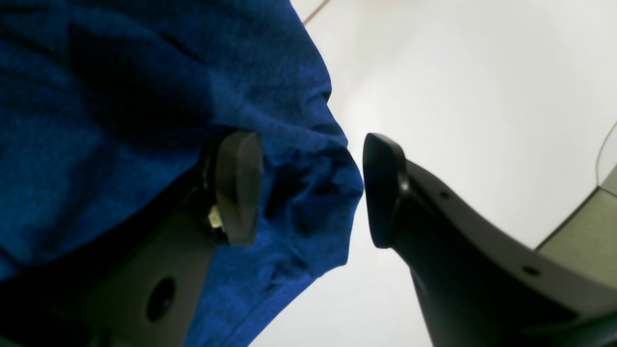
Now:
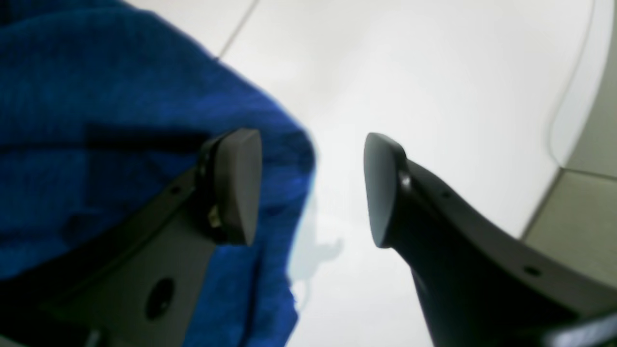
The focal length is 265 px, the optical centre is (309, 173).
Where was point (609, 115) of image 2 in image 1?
out of view
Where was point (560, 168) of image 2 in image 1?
[597, 186]
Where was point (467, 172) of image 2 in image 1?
[527, 161]
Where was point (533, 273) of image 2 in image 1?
on the gripper
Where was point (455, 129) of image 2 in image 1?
[537, 114]
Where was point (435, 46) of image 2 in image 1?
[559, 20]
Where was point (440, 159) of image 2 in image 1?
[512, 139]
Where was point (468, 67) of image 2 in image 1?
[576, 55]
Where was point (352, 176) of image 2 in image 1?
[436, 129]
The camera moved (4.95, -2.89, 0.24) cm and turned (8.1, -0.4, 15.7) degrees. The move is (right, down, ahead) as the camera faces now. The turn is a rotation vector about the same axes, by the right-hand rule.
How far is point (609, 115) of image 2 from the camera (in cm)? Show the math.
Same point in image 1: out of view, so can't triangulate
Depth by eye ≈ 27.5 cm
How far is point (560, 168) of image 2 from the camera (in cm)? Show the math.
Same point in image 1: (597, 186)
Lens distortion: too large to triangulate
Depth by eye ≈ 29.0 cm
